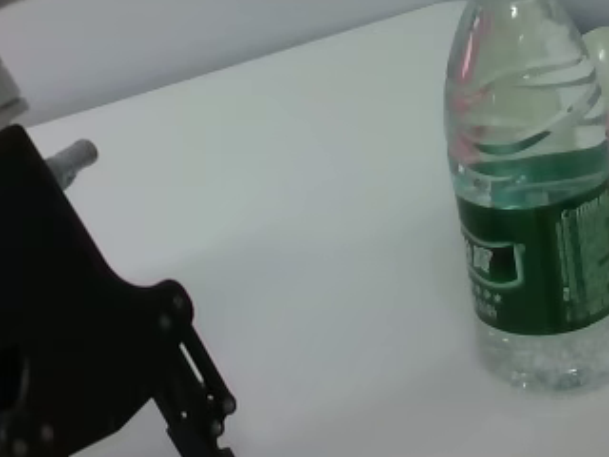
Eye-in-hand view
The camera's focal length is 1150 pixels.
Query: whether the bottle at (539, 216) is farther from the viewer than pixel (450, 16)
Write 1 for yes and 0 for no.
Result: 0
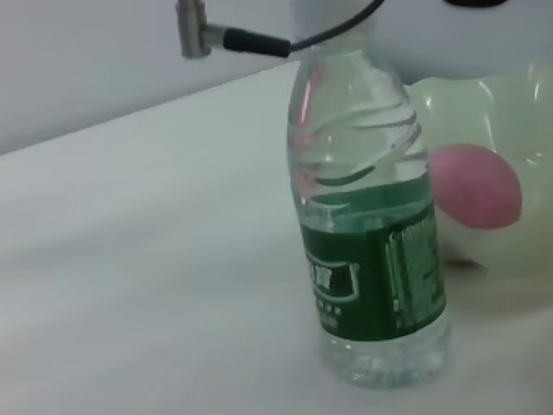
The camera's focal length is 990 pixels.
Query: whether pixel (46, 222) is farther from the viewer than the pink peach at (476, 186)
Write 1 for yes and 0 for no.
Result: 1
